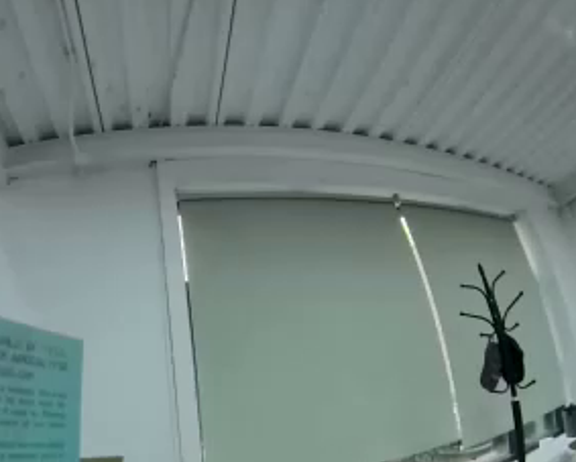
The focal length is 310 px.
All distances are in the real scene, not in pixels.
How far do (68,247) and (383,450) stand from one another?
224.4 centimetres

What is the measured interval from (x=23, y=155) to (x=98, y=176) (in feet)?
1.743

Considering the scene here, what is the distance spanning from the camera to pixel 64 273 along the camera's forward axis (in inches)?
52.91

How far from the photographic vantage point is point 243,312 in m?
1.759

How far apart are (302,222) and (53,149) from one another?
5.683ft

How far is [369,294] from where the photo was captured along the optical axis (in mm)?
2191

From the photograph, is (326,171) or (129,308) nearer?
(129,308)

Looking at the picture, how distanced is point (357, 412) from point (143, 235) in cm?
164.0

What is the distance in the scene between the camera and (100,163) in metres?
1.771

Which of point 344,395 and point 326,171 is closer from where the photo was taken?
point 344,395

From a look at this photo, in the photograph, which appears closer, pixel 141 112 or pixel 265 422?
pixel 265 422

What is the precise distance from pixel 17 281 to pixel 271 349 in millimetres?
1511

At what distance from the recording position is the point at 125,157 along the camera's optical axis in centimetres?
182.3

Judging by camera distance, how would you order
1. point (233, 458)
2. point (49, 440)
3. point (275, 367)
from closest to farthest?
point (49, 440)
point (233, 458)
point (275, 367)

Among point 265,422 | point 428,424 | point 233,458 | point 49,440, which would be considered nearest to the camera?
point 49,440

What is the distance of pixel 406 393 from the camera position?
1901 mm

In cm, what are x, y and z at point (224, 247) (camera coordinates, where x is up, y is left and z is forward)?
(-9.3, 38.7, 196.2)

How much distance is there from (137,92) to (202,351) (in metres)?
1.599

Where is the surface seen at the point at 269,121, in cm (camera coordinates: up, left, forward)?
(77.8, 10.1, 232.3)

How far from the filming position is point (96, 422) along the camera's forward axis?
3.275ft

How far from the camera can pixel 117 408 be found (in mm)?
1076

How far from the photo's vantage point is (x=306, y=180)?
2.337 m

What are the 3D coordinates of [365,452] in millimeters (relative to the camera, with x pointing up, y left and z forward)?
(-1227, -557, 1585)
